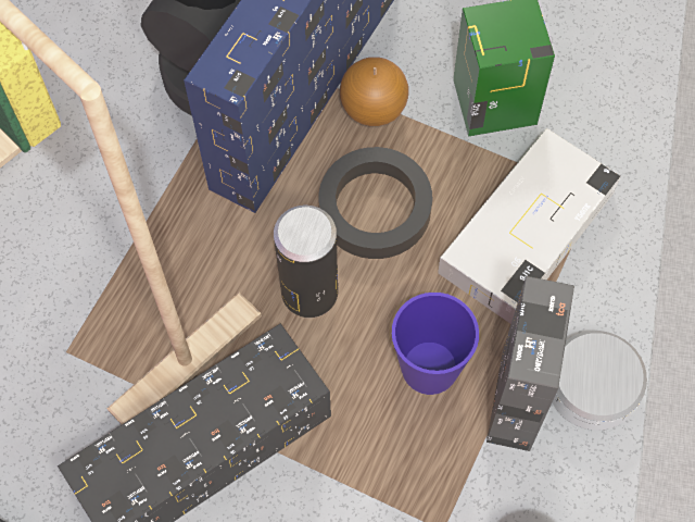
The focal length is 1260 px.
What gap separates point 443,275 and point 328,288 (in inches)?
4.87

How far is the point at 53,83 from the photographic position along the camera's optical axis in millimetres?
1283

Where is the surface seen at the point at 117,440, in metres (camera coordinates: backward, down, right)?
(-1.052, 0.149, -0.191)

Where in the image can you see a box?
(528, 223)

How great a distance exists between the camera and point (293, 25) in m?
1.074

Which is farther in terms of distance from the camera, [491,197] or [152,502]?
[491,197]

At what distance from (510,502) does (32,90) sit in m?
0.553

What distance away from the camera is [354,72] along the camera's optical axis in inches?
47.97

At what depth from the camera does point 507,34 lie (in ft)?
3.796

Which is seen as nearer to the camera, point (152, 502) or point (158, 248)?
point (152, 502)

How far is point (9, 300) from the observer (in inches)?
46.62

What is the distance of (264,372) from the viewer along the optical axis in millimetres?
1076

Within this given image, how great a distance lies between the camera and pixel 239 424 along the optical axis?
1.057 m

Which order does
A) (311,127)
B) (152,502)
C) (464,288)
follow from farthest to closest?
(311,127), (464,288), (152,502)

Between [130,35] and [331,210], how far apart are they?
30.1 cm

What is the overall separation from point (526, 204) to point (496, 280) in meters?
0.083

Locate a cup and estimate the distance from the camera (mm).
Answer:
[433,340], 1157 mm

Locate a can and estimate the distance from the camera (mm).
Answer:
[599,381], 1111 mm

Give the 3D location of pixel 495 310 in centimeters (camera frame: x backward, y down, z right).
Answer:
(-117.0, 4.6, 13.7)

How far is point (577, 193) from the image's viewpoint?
46.69 inches
